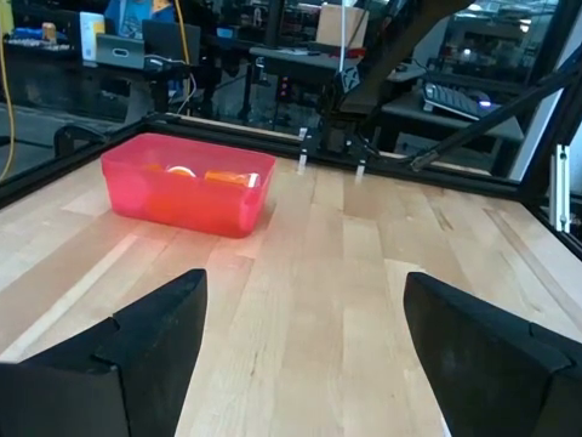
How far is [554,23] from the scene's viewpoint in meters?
3.226

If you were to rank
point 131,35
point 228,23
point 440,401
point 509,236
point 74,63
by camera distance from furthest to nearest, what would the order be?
point 228,23 → point 131,35 → point 74,63 → point 509,236 → point 440,401

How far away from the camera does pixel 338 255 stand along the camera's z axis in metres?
0.446

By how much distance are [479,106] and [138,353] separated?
4.179ft

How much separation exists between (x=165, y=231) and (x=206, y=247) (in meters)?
0.054

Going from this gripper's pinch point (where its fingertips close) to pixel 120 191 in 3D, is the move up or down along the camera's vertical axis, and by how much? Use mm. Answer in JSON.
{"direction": "up", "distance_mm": 50}

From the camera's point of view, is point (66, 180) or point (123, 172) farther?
point (66, 180)

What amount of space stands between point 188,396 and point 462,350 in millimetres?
219

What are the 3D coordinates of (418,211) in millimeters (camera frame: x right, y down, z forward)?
(192, -10, 603)

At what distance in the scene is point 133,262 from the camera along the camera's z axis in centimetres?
36.9

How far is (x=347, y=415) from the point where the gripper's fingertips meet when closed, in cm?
19.1

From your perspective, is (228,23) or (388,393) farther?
(228,23)

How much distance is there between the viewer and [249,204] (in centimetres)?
42.1

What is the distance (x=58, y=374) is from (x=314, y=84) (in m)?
1.162

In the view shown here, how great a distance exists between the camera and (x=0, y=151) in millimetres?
2504

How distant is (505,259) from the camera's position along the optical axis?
511 mm

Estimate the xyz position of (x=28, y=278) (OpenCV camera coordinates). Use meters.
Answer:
(-0.225, 0.051, 0.322)

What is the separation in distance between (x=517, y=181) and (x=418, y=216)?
0.958 feet

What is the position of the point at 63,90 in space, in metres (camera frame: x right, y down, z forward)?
(-1.819, -1.023, 3.035)

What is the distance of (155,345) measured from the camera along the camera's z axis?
2.79 inches

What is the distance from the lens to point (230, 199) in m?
0.411

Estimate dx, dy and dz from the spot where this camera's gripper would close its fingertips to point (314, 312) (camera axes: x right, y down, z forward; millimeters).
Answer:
(16, 64, 241)

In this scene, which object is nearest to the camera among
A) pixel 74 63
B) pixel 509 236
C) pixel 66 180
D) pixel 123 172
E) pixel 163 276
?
pixel 163 276

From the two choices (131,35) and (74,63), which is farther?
(131,35)

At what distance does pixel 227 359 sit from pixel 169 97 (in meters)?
2.152

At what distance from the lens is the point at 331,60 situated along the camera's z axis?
1.201m

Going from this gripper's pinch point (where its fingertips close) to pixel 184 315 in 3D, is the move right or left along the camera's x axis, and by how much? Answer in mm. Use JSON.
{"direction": "left", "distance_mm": 28}
